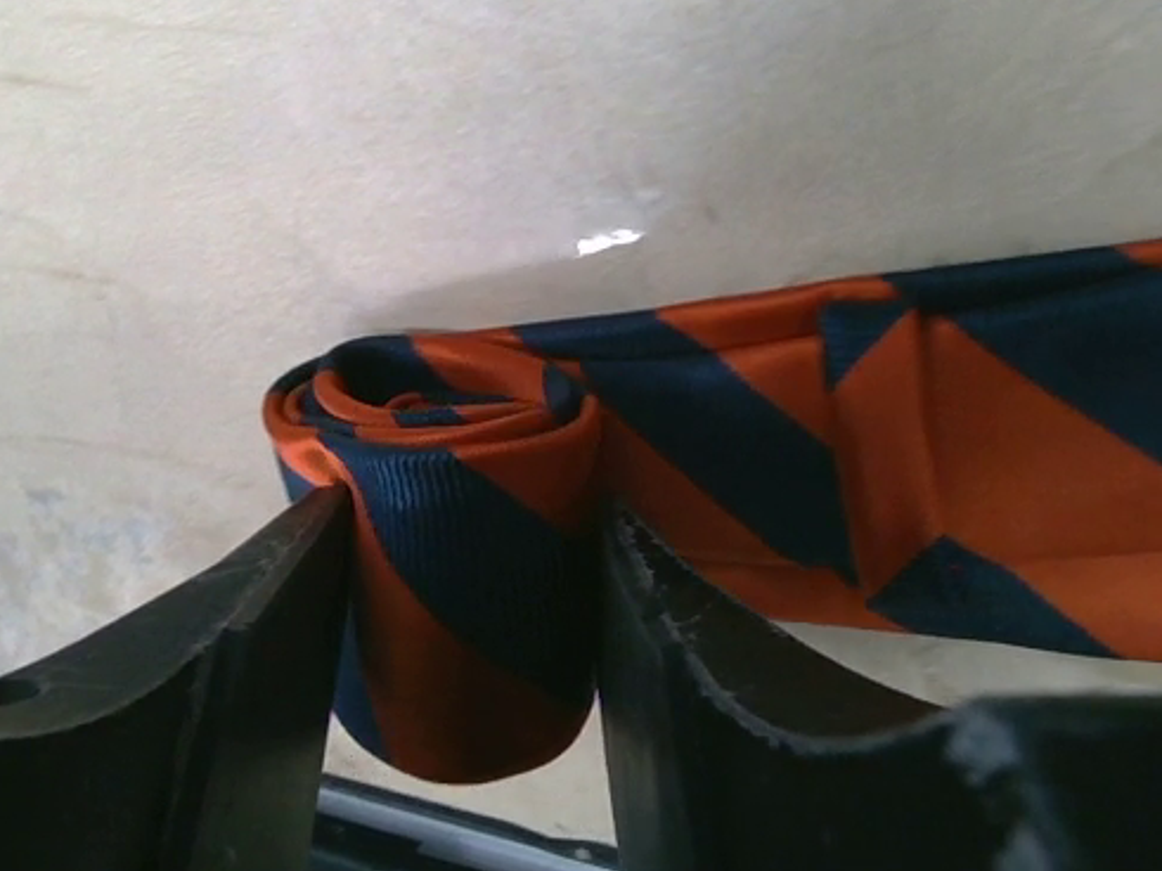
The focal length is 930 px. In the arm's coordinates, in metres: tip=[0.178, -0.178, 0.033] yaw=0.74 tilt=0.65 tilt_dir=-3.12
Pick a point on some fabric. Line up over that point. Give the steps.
Fabric: pixel (980, 450)
Where the gripper would land: (468, 517)
Gap right in the image: about 0.070 m
Gap up in the image: about 0.025 m
Image right, in the arm's axes = (cos(yaw), sin(yaw)) = (cos(0.74), sin(0.74)) = (0.738, 0.674)
Image up, in the arm's axes = (-sin(yaw), cos(yaw)) = (-0.674, 0.738)
Move = gap right * image right + gap up * image up = 0.070 * (0.738, 0.674) + 0.025 * (-0.674, 0.738) = (0.035, 0.066) m
Goal = tip + move = (0.178, -0.178) + (0.035, 0.066) = (0.213, -0.112) m
Length of the move = sqrt(0.035^2 + 0.066^2) = 0.075 m
Lined up already (within 0.02 m)? 0.075 >= 0.02, so no
